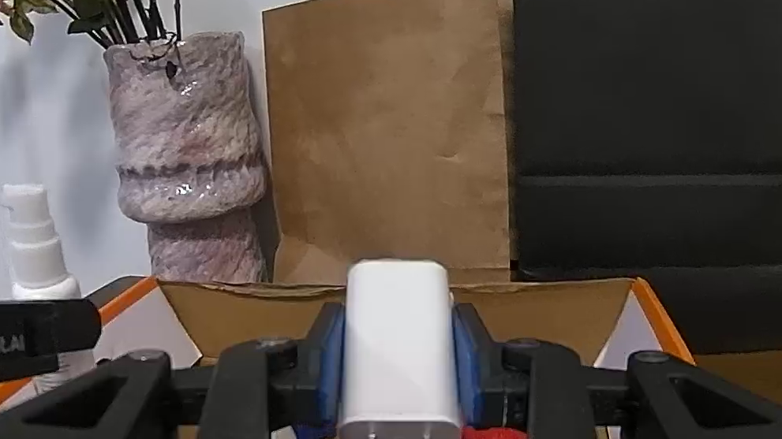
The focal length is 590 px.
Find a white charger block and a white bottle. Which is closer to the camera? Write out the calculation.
White charger block: pixel (398, 403), depth ≈ 10.1 cm
White bottle: pixel (39, 275), depth ≈ 18.2 cm
Comparison: 10.1 < 18.2
Closer: white charger block
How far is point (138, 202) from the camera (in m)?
0.445
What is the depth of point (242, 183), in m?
0.470
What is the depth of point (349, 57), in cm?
45.3
